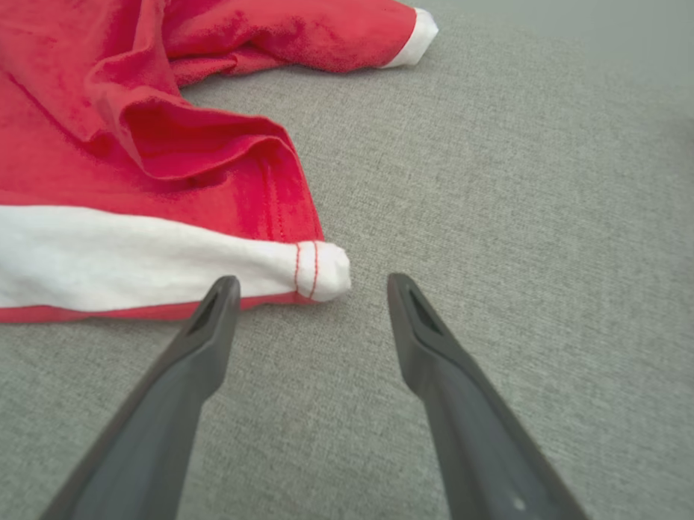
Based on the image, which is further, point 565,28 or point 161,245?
point 565,28

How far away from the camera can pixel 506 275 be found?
154 millimetres

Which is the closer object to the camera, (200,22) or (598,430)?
(598,430)

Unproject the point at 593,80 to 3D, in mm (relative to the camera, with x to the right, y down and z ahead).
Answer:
(155, -114, 248)

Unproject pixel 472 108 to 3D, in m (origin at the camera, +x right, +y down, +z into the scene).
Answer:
(0.067, -0.082, 0.208)

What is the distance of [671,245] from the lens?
177 mm

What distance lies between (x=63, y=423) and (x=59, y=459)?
11 millimetres

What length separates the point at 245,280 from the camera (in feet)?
0.38

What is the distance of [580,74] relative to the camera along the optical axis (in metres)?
0.25

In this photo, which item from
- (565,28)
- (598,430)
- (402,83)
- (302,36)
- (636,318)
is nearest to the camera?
(598,430)

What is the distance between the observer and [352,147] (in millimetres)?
178

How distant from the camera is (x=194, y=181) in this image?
0.450 feet

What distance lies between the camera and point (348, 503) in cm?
11.1

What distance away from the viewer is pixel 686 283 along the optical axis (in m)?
0.17

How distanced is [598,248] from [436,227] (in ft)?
0.23

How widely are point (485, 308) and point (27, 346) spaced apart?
16.8 centimetres

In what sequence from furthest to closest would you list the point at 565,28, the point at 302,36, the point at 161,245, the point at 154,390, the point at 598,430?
the point at 565,28, the point at 302,36, the point at 598,430, the point at 161,245, the point at 154,390

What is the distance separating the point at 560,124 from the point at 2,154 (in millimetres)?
272

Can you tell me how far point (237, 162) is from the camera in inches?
5.56

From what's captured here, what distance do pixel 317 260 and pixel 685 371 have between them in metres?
0.14

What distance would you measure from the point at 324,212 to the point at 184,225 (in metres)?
0.06

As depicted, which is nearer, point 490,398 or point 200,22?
point 490,398

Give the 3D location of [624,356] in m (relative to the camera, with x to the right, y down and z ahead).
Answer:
(0.100, 0.035, 0.145)
